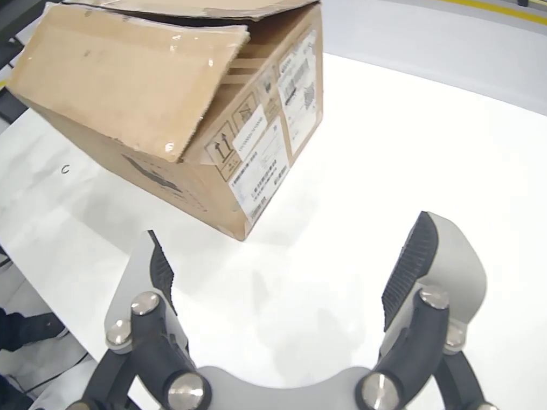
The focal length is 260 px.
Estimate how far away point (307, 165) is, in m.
0.375
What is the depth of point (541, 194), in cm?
30.9
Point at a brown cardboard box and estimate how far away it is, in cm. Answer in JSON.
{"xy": [206, 112], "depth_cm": 21.6}
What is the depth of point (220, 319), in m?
0.297
